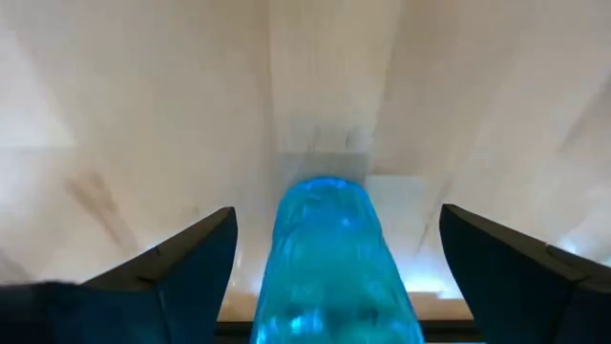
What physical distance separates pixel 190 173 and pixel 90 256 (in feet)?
0.393

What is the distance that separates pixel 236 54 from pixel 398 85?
68mm

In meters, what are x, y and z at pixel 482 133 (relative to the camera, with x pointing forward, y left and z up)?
(0.147, -0.085, 0.018)

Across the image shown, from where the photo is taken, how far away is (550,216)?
0.615ft

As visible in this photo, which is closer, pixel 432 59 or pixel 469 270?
pixel 469 270

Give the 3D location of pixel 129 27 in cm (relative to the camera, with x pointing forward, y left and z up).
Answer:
(11.4, 6.5, 5.3)

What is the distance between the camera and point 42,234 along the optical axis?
0.198m

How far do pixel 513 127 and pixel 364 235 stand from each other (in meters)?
0.088

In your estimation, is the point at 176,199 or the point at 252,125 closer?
the point at 252,125

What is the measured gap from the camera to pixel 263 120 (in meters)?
0.142

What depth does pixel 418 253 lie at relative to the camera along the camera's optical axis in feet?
0.699

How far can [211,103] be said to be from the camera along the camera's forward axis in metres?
0.135

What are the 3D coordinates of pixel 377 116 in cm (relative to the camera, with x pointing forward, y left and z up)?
(14.0, -3.3, 2.4)

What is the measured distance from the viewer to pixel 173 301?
0.067m

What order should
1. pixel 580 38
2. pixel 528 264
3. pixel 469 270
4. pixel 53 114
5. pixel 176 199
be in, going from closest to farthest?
pixel 528 264 < pixel 469 270 < pixel 580 38 < pixel 53 114 < pixel 176 199

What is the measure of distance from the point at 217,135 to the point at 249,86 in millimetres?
31

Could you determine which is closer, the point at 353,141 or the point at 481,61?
the point at 481,61

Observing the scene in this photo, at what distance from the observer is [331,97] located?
0.134m

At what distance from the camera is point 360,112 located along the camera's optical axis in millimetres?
139

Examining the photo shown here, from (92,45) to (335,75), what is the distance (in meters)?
0.096

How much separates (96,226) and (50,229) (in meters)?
0.032

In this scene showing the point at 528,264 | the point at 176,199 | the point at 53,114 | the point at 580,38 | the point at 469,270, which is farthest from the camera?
the point at 176,199

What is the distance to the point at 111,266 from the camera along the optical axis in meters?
0.223
